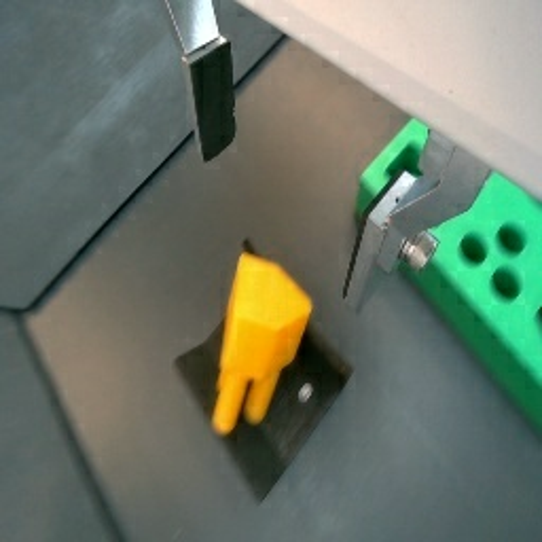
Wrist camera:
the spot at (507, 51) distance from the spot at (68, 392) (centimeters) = 40.2
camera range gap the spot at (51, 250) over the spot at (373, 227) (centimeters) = 26.1
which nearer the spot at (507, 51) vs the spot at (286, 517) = spot at (507, 51)
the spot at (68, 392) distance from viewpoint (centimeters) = 34.6
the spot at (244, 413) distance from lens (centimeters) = 30.2
